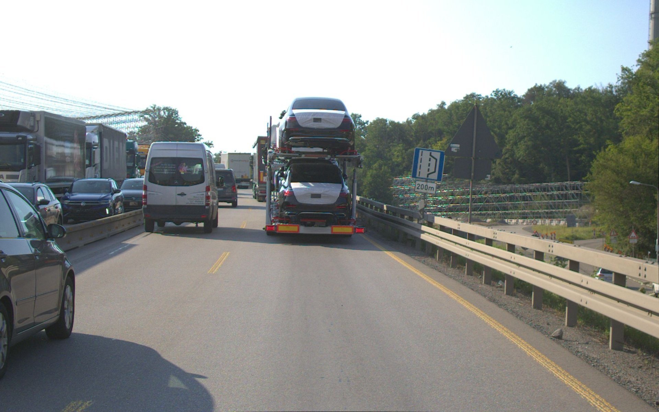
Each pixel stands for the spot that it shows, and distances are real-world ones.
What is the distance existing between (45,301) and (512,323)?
560 centimetres

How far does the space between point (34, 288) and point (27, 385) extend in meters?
0.96

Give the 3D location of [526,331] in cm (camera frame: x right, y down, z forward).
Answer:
(216, 139, 1271)

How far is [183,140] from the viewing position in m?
33.1

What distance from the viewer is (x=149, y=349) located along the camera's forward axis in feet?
36.3

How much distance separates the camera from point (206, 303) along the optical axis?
15173 mm

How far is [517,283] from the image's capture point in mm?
17596

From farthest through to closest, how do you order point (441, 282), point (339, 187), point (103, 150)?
1. point (103, 150)
2. point (339, 187)
3. point (441, 282)

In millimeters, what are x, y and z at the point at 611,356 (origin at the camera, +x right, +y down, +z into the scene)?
(2707, 1465, 11217)

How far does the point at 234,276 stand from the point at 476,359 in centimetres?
923

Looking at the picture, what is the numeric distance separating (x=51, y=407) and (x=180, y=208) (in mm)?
24512

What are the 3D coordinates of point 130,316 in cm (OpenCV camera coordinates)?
(-229, 132, 1369)

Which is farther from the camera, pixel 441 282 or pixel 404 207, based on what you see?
pixel 404 207

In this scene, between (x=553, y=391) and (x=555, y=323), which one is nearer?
(x=553, y=391)

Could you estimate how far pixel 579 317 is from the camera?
13.6 meters

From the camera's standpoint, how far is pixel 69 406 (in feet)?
26.6

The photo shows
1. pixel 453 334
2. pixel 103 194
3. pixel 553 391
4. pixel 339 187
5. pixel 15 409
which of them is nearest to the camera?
pixel 15 409

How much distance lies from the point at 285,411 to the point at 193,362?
2.35m

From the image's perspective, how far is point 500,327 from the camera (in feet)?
42.8

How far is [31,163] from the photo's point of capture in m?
38.8

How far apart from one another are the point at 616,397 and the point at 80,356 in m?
4.72

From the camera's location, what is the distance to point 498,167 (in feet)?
77.1

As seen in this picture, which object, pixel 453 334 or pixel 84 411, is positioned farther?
pixel 453 334
